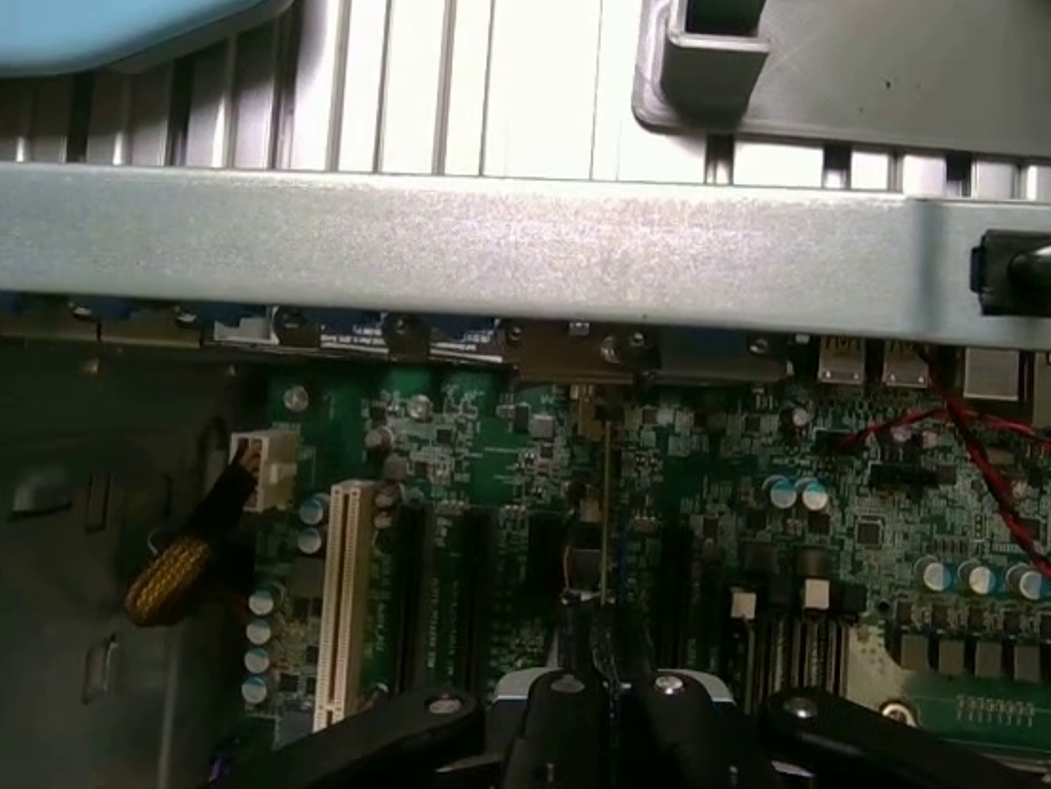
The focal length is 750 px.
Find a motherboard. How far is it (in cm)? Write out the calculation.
Location: (470, 495)
Endpoints: (258, 546), (1036, 571)
Size in pixels = √((1036 - 258)² + (571 - 546)²) = 778 px
Physical size ≈ 23.8 cm
Depth = focal length · physical size / size in pixels = 750 · 23.8 / 778 = 22.9 cm
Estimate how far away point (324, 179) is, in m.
0.091
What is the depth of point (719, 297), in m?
0.086
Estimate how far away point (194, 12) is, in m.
0.237
